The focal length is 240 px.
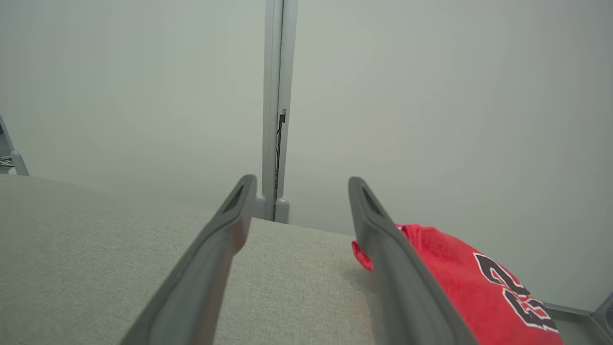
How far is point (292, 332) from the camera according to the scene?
0.763 ft

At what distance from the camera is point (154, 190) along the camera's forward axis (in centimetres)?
76.2

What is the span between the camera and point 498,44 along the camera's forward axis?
18.03 inches

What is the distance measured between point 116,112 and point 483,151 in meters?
0.998

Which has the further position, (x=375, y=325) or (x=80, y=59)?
(x=80, y=59)

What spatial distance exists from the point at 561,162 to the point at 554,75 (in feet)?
0.675

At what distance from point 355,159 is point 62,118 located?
0.932 meters

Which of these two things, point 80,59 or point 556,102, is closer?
point 556,102

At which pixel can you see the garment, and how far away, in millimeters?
[474,288], 236 millimeters

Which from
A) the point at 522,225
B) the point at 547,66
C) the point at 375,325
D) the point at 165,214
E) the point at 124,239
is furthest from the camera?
the point at 522,225

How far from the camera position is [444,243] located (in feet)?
0.872

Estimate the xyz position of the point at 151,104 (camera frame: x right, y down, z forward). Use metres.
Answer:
(-0.427, -0.183, 0.647)

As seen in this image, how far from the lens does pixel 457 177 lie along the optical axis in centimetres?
57.9

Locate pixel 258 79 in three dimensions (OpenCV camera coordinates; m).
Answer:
(-0.113, -0.221, 0.573)

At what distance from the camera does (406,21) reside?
1.553ft

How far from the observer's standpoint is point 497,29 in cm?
44.9

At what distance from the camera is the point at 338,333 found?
23.8 cm

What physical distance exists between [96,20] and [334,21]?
618 millimetres
